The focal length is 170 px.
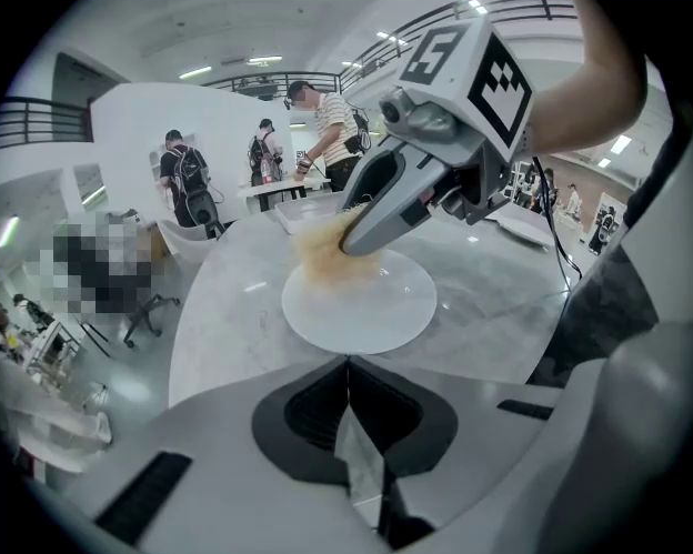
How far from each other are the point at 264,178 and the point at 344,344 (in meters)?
1.325

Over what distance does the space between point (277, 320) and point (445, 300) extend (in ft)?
0.562

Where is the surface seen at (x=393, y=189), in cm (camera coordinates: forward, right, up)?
(10.9, 3.4, 6.3)

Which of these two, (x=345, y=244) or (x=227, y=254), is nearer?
(x=345, y=244)

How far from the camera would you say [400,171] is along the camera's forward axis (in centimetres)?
10.7

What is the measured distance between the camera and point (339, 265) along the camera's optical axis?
16.2 cm

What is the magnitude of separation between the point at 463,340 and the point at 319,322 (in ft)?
0.411

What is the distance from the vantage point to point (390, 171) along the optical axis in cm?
13.8

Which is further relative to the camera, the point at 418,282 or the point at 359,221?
the point at 418,282

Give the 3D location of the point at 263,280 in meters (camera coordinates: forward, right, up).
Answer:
(0.204, -0.107, -0.004)

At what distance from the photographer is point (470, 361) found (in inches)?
4.22

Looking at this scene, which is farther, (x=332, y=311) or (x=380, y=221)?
(x=332, y=311)

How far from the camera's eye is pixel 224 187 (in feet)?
7.955

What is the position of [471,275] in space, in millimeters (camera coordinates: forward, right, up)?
(188, 161, 1)

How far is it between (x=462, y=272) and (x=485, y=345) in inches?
4.25

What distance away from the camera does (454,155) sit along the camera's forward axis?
7.8 cm

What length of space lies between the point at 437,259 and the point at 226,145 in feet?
12.083

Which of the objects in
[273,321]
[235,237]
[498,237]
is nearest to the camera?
[273,321]

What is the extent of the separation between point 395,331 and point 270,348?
4.14 inches

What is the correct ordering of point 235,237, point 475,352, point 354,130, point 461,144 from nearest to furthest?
1. point 461,144
2. point 475,352
3. point 235,237
4. point 354,130

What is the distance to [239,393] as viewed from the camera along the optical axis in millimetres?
110

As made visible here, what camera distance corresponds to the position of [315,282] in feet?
0.580

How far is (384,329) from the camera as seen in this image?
0.430ft
